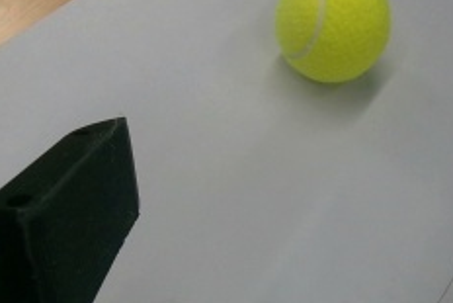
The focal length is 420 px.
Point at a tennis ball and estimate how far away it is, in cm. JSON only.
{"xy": [332, 6], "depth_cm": 21.7}
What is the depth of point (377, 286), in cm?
20.8
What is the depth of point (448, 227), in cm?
22.6
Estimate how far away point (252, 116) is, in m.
0.25
